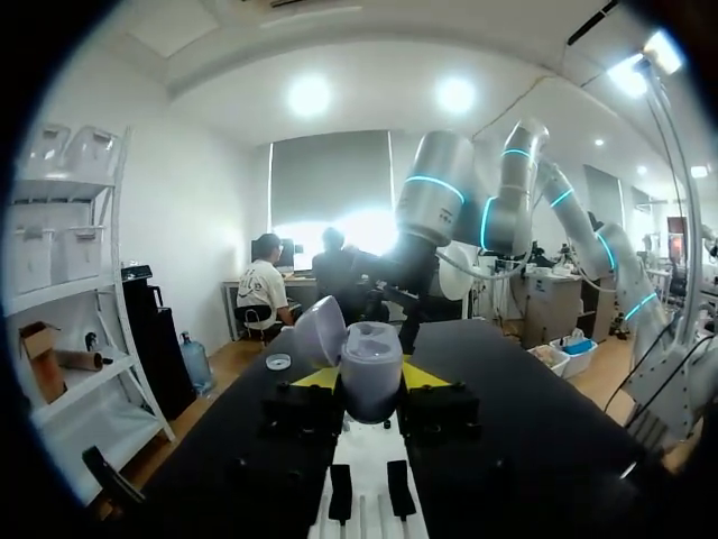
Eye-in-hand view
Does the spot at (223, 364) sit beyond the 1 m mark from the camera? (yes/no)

Yes

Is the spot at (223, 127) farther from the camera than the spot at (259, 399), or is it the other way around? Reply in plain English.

The spot at (223, 127) is the farther one.

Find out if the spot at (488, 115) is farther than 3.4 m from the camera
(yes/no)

No

